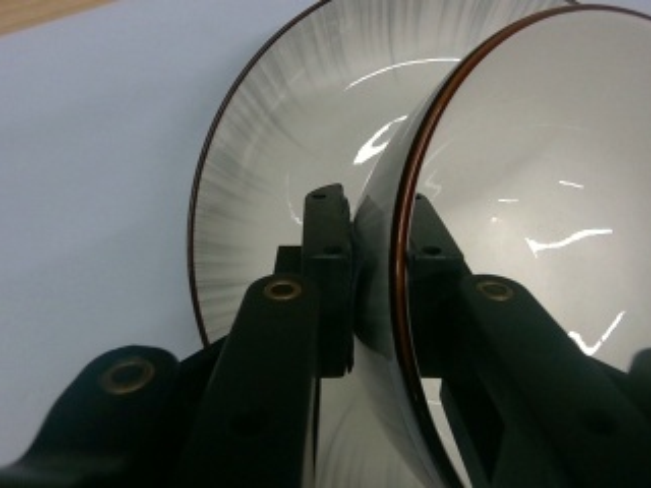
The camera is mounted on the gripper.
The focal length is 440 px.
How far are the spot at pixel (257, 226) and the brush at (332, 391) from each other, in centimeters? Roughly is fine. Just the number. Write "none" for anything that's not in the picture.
none
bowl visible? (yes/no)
yes
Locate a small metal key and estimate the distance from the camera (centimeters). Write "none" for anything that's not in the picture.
none
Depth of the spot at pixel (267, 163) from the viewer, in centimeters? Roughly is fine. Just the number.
14
